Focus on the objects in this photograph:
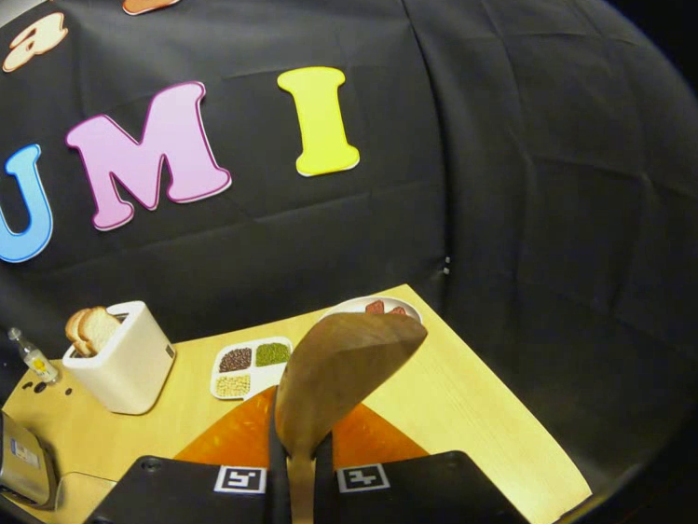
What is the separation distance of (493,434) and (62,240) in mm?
959

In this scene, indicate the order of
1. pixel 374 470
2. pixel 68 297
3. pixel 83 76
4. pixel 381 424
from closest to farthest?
pixel 374 470
pixel 381 424
pixel 83 76
pixel 68 297

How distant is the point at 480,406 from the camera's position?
354mm

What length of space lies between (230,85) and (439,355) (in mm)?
755

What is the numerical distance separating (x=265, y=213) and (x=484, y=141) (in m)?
0.635

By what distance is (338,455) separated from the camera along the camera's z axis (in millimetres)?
82

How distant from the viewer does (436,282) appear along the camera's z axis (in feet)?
3.247

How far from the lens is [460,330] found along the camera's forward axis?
1016 mm

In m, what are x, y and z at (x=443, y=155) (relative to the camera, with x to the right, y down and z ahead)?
(0.298, -0.358, 0.827)

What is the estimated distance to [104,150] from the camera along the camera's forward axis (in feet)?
1.493

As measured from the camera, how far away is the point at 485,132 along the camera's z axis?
2.280 feet

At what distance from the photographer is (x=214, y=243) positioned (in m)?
0.649

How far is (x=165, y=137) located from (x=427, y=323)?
70.4 cm

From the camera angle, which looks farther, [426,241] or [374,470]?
[426,241]

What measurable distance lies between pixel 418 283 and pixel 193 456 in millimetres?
929

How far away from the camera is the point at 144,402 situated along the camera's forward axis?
1.258 ft

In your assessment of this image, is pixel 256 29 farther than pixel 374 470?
Yes

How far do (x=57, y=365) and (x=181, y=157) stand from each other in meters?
0.751

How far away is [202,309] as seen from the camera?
2.270 ft

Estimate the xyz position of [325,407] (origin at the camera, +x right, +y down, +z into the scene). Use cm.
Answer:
(-0.5, 5.2, 8.3)

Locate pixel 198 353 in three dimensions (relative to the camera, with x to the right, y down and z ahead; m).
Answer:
(-0.314, 0.228, 0.553)

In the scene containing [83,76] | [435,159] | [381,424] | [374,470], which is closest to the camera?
[374,470]

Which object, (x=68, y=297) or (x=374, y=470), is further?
(x=68, y=297)
